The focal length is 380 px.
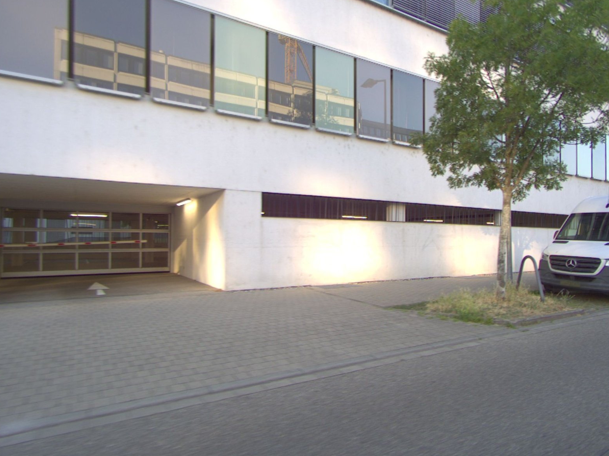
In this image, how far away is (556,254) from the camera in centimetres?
916

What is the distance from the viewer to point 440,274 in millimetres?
12190

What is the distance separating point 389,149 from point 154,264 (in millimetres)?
8784

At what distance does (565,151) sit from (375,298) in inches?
560

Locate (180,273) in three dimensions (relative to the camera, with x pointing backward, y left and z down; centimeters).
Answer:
(-1206, 390, 136)

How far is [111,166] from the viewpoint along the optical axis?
7781 mm

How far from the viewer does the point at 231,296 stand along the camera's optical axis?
8423 millimetres

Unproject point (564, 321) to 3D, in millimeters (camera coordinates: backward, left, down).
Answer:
(-6514, -4408, 1523)

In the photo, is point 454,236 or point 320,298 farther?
point 454,236

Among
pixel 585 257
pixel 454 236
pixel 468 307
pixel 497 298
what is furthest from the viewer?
pixel 454 236

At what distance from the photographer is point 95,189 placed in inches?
392

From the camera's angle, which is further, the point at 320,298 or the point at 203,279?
the point at 203,279

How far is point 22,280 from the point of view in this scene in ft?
32.3

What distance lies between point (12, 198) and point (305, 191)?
878 cm

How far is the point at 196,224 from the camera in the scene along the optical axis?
10960mm

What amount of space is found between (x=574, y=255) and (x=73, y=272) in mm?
13931

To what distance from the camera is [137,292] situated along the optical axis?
8069 mm

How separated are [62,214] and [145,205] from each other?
96.7 inches

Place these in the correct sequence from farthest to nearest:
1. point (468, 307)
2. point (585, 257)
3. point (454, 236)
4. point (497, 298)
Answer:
point (454, 236)
point (585, 257)
point (497, 298)
point (468, 307)

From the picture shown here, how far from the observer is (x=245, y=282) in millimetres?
9241

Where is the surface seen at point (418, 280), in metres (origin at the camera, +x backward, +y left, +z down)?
(-10.75, -3.19, 1.41)

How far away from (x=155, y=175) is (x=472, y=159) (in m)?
6.52

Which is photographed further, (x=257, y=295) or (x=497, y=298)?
(x=257, y=295)
